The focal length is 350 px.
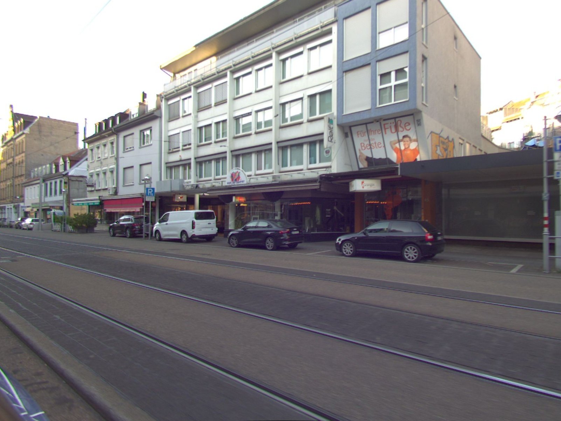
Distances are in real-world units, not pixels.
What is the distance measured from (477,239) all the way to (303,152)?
10182mm

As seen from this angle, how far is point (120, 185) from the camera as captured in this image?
3667 cm

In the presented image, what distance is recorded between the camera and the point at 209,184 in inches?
1051

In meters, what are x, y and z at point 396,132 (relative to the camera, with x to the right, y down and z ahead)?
(5.92, -3.83, 17.65)

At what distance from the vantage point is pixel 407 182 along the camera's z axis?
18.0 meters

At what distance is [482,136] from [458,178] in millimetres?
10450

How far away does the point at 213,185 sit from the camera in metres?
26.7

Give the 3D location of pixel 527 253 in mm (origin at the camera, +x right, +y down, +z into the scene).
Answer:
(10023, 1675, 14013)

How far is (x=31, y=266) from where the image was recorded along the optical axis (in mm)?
10236

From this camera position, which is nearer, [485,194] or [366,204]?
[485,194]

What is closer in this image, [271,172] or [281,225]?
[281,225]

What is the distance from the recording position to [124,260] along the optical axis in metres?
11.7

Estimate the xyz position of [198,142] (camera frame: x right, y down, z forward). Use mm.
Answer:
(-6582, -5369, 28402)

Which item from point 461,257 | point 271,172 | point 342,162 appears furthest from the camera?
point 271,172

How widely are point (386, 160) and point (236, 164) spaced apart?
1120 centimetres

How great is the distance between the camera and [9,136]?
71.5 meters

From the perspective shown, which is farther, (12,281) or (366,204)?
(366,204)

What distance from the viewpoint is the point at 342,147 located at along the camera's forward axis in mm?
19279

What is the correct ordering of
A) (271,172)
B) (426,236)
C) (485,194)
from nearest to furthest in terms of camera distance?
(426,236), (485,194), (271,172)

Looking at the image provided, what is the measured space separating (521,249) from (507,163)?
552 cm

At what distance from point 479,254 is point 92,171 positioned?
137ft

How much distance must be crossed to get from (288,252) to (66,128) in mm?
69426

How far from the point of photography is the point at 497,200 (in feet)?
52.4
